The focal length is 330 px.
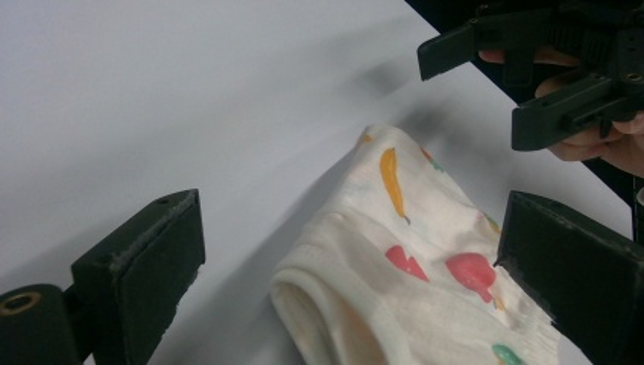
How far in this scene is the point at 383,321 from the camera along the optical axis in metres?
0.109

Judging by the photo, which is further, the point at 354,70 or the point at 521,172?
the point at 521,172

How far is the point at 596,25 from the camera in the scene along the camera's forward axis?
0.569 feet

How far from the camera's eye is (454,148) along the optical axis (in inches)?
10.34

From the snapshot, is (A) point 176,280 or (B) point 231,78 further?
(B) point 231,78

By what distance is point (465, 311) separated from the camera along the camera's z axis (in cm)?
12.7

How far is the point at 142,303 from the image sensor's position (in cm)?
6.5

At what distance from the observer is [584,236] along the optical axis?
0.226 feet

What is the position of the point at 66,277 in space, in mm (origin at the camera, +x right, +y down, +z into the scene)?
(-82, 31, 106)

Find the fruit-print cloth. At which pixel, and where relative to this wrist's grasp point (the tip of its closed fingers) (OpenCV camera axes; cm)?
(401, 257), offset (2.2, 2.4, 2.0)

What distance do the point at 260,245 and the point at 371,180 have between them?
0.202ft

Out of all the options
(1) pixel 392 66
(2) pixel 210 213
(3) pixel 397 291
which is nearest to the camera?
(3) pixel 397 291

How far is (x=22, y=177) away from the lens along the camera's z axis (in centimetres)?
11.5

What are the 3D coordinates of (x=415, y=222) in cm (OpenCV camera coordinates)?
(5.0, 2.2, 17.4)

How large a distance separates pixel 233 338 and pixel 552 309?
0.327 ft

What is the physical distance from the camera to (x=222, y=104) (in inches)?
6.90

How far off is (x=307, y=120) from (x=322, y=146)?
0.019 metres
